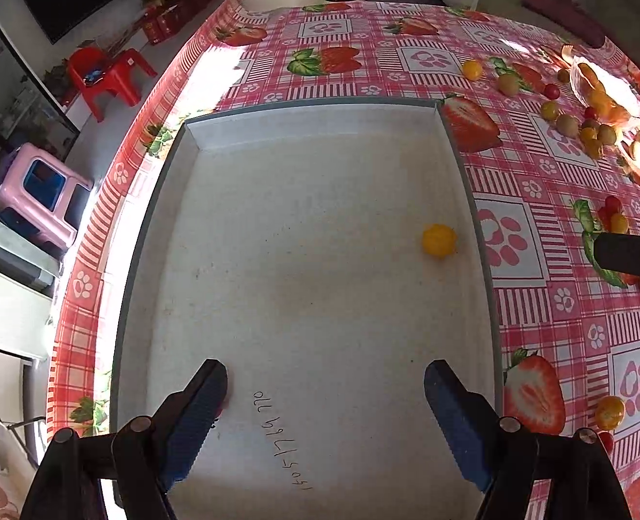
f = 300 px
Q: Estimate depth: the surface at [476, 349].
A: About 14.3 cm
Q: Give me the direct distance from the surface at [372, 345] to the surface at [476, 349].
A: About 6.0 cm
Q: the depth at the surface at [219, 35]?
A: About 32.5 cm
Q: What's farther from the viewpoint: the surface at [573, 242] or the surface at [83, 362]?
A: The surface at [573, 242]
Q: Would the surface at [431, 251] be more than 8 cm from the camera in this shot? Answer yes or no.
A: Yes
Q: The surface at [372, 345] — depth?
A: About 15.7 cm
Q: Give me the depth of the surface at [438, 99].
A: About 24.3 cm
